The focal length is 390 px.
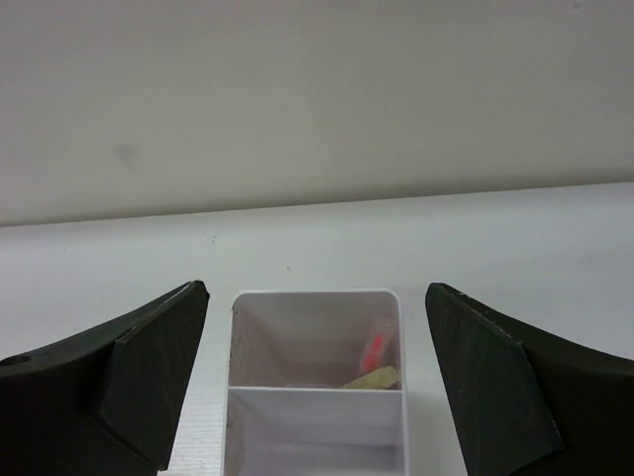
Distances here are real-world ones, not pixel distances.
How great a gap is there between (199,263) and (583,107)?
0.409 meters

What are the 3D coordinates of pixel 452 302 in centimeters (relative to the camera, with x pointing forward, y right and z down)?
(12.1, 4.3, 2.1)

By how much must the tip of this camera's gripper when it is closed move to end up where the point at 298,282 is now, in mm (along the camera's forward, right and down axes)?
(237, -15, 24)

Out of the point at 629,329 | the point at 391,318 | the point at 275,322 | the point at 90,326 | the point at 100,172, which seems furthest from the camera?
the point at 100,172

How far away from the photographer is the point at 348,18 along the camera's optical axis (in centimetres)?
30.9

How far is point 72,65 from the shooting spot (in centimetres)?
34.5

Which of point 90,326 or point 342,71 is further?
point 90,326

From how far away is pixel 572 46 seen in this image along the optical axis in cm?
31.9

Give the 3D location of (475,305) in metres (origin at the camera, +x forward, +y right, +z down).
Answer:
(0.113, 0.047, 0.020)

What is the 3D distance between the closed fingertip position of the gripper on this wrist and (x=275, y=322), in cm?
10.1

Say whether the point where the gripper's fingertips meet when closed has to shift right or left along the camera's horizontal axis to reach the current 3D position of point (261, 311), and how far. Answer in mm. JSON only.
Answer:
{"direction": "left", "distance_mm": 31}

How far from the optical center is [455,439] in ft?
0.906

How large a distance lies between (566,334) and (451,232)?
0.136 meters

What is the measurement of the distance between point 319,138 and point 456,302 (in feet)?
1.004

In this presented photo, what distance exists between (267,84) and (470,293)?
26.3cm

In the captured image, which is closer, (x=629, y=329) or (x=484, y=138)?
(x=629, y=329)

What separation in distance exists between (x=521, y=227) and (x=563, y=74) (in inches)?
5.62

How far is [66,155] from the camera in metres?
0.424

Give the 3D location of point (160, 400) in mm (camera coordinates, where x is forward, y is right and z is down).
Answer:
(110, -43, 46)

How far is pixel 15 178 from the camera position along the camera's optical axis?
453 millimetres

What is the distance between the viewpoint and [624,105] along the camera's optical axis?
1.176 ft

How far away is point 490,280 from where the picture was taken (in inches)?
14.04

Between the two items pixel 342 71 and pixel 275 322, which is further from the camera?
pixel 342 71

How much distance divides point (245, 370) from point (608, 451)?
0.196 metres

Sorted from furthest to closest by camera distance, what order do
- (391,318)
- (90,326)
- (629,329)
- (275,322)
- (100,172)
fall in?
1. (100,172)
2. (90,326)
3. (629,329)
4. (275,322)
5. (391,318)

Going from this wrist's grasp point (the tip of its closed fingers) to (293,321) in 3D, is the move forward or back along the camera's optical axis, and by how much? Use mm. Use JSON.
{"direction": "forward", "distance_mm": 91}

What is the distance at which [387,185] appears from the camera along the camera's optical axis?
444 millimetres
